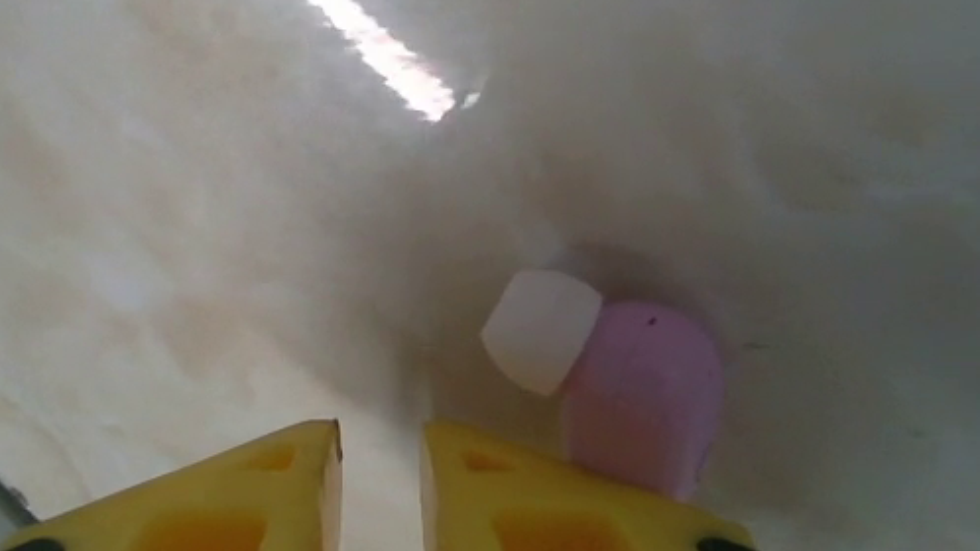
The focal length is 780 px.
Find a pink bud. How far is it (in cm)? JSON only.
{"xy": [638, 398], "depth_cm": 7.4}
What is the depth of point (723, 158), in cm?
7.3
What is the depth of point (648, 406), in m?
0.074
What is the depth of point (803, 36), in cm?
6.6
